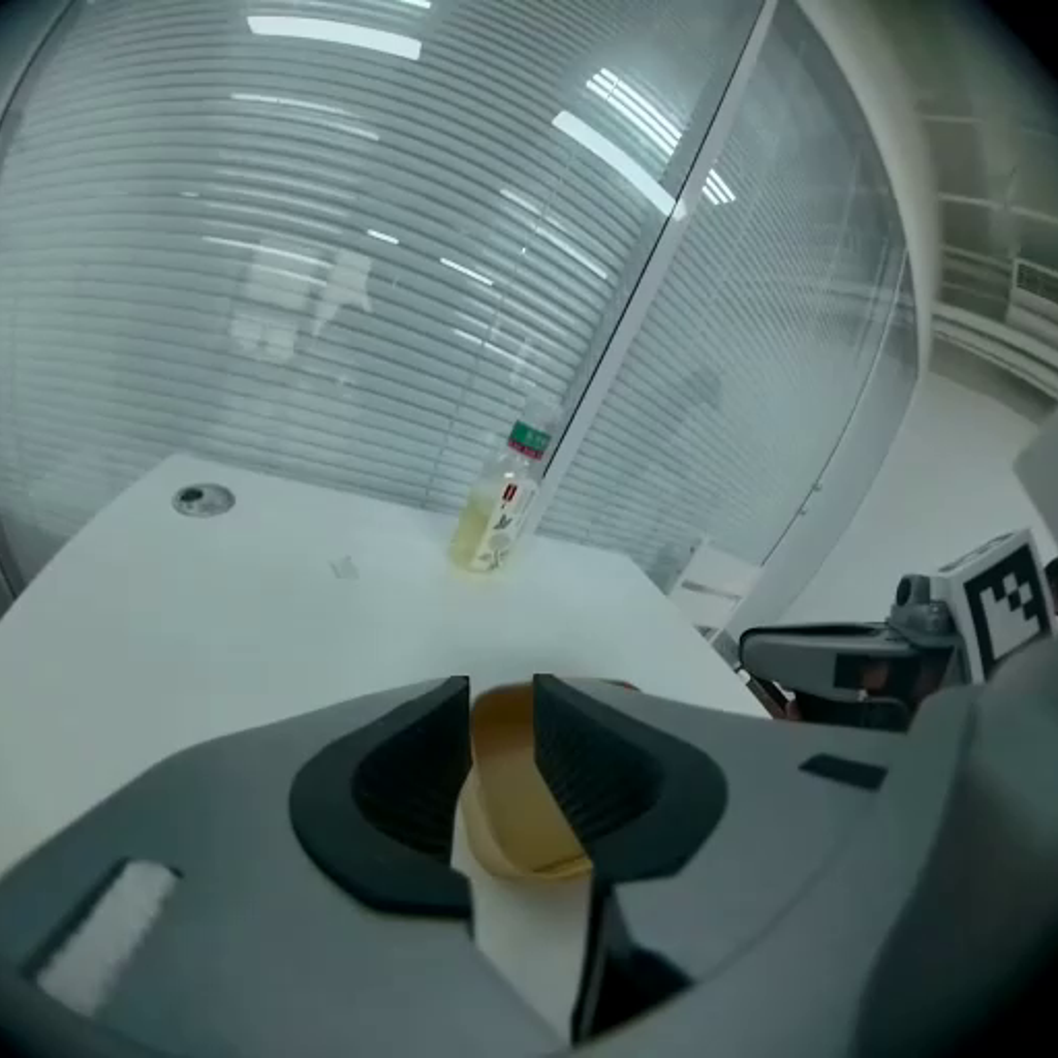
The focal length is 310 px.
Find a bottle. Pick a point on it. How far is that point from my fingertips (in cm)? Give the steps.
Where the fingertips would meet: pixel (515, 671), depth ≈ 11.0 cm
Bottle: pixel (494, 515), depth ≈ 31.8 cm
Forward = object depth - fingertip depth = 31.8 - 11.0 = 20.8 cm
Right of the fingertips ≈ -0.7 cm
Down from the fingertips ≈ -6.6 cm
Straight-line distance = √(forward² + right² + down²) = √(20.8² + (-0.7)² + (-6.6)²) = 21.8 cm
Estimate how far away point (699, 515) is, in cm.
67.8
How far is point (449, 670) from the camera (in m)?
0.232
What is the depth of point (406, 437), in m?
0.399
